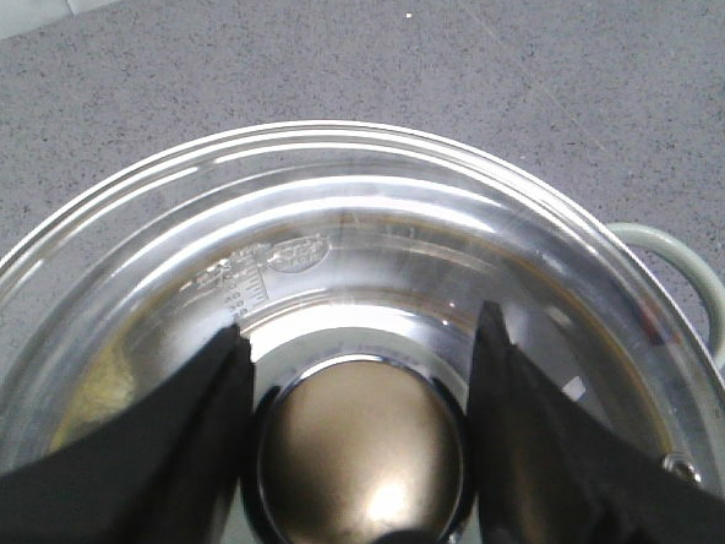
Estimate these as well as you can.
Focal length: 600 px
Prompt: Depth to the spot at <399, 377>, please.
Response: Approximately 0.114 m

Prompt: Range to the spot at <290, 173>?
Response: Approximately 0.164 m

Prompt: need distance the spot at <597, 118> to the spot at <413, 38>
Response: Approximately 0.154 m

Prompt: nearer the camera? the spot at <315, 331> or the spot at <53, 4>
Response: The spot at <315, 331>

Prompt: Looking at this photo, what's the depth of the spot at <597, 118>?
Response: Approximately 0.428 m

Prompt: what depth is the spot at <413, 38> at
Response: Approximately 0.467 m

